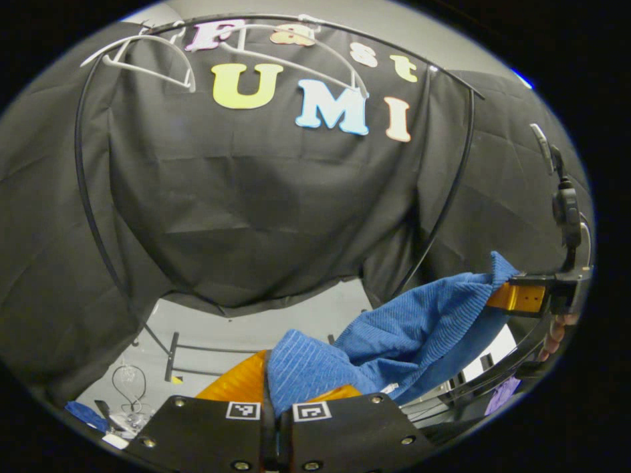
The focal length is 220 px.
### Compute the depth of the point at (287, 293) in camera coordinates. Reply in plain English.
In this image, the depth of the point at (287, 293) is roughly 117.5 centimeters.

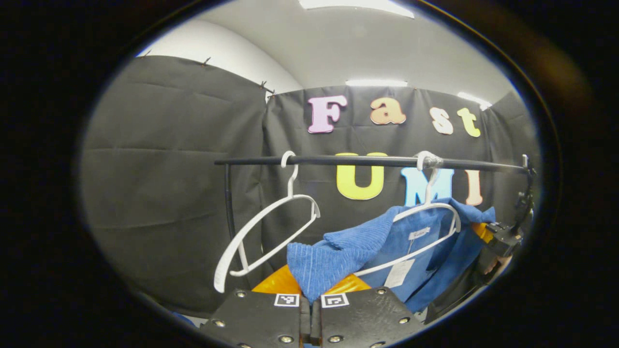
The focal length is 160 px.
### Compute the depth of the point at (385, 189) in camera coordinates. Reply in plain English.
In this image, the depth of the point at (385, 189) is roughly 81.8 centimeters.

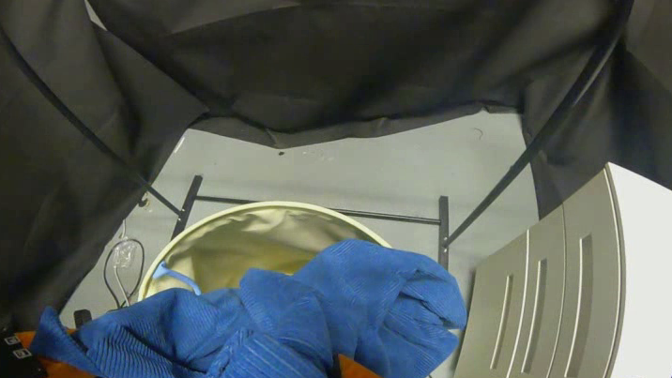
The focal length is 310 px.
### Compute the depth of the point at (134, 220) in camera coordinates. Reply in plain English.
In this image, the depth of the point at (134, 220) is roughly 87.9 centimeters.

